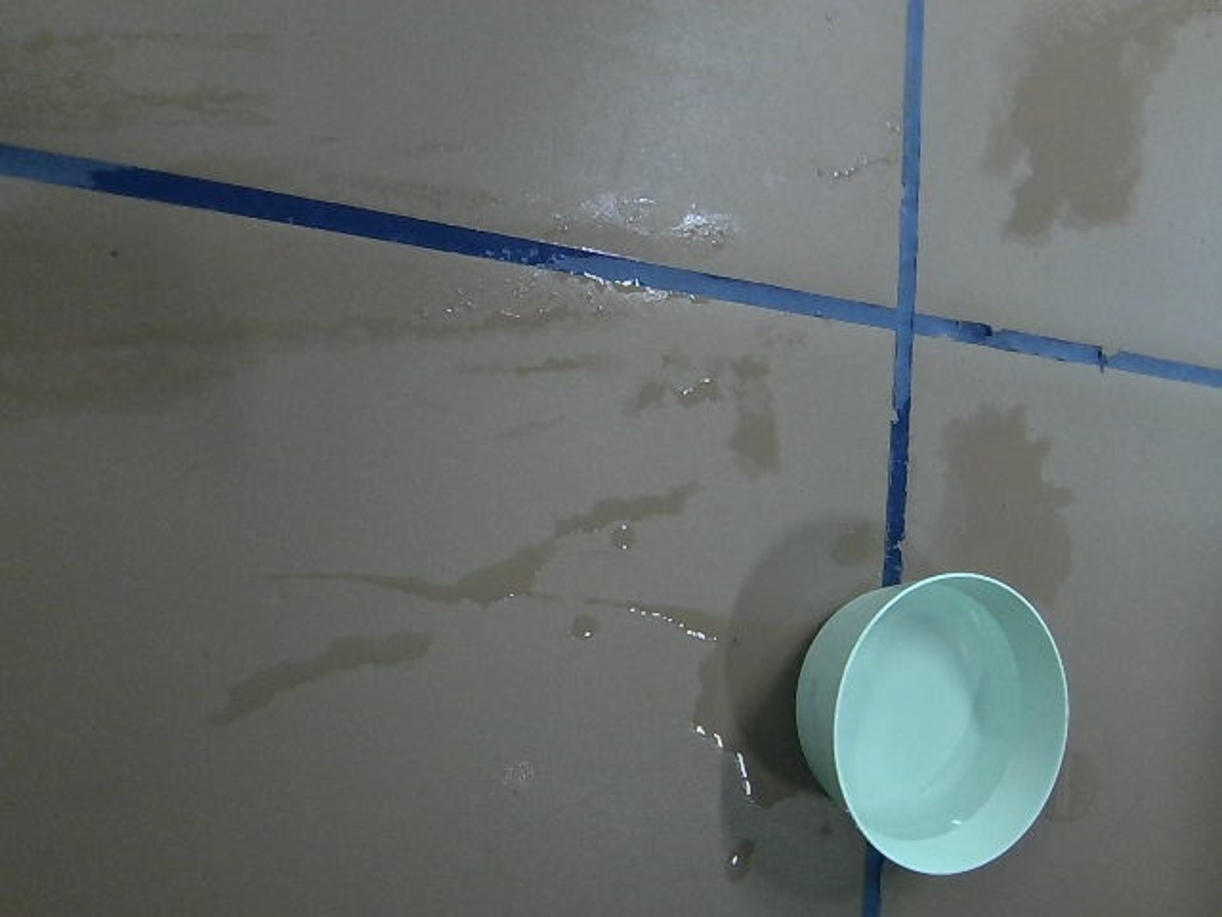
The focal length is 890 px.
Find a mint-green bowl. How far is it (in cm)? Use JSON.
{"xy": [936, 723], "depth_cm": 39.5}
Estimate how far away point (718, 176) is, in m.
0.37
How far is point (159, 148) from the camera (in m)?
0.29
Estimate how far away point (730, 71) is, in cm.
37.6
